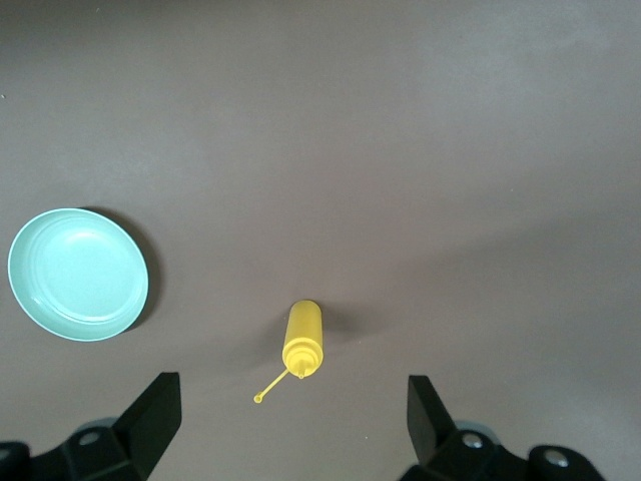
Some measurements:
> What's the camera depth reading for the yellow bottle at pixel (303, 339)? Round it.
Somewhere near 45 cm.
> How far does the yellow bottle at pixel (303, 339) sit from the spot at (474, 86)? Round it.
It's about 40 cm.
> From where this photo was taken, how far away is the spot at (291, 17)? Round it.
51 cm.
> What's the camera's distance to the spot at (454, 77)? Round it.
About 52 cm from the camera.
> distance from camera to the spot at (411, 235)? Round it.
The spot at (411, 235) sits about 56 cm away.
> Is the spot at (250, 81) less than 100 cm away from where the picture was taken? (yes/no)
yes
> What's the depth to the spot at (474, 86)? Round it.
The depth is 52 cm.
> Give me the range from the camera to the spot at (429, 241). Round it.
Roughly 56 cm from the viewpoint.
